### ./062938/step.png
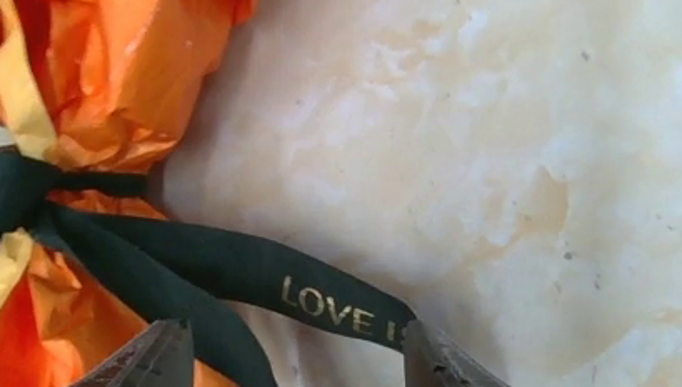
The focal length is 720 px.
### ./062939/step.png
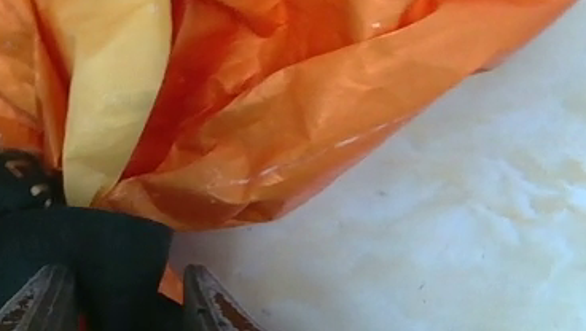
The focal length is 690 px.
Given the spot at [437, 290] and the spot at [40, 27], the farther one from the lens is the spot at [437, 290].
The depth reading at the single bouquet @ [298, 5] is 15.2 centimeters.
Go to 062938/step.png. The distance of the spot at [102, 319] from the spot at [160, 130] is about 6.5 centimeters.
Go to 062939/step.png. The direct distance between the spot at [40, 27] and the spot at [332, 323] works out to 11.8 centimeters.
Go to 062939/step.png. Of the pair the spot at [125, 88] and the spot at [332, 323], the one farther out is the spot at [332, 323].
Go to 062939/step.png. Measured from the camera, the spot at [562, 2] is 14.6 centimeters away.
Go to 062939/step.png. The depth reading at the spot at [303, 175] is 15.0 centimeters.
